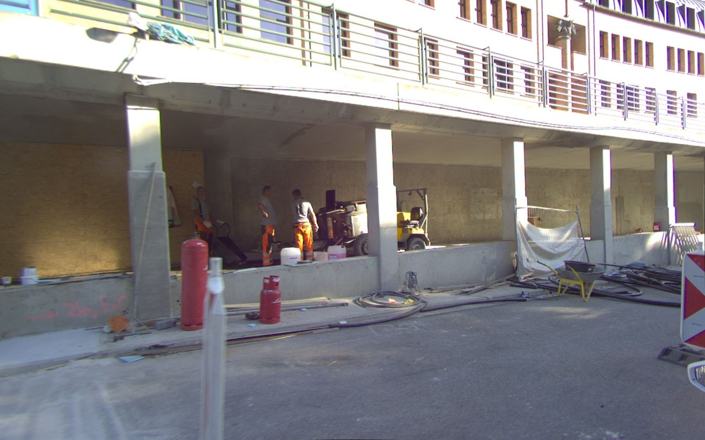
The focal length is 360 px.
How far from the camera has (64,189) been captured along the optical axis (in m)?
7.79

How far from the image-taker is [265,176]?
35.3 feet

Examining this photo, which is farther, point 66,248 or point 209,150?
point 209,150

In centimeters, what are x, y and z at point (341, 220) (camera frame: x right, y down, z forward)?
(-33, -5, 870)

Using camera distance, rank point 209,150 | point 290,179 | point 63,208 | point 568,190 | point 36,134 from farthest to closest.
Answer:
point 568,190
point 290,179
point 209,150
point 63,208
point 36,134

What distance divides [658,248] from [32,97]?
17.7 metres

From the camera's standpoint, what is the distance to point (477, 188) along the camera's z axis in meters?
15.3

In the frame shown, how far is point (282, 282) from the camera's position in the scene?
6117 millimetres

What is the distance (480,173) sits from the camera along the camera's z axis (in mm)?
15303

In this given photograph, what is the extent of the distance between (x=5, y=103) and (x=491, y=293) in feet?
28.6

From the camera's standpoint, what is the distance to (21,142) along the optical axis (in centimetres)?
744

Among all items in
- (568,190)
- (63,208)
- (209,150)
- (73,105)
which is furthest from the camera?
(568,190)

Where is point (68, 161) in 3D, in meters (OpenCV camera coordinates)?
(-6.21, -1.28, 7.84)

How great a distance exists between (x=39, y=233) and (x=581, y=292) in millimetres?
11139

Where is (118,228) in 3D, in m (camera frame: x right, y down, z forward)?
(-5.44, 0.13, 8.31)

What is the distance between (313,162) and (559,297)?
7.67 meters

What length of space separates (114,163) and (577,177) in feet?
65.7

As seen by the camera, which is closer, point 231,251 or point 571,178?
point 231,251

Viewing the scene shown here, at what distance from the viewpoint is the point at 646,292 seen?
771cm

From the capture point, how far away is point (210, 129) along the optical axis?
750 cm

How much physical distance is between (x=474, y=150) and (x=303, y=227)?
267 inches

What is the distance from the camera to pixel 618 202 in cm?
2046

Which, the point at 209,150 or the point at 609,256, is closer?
the point at 209,150
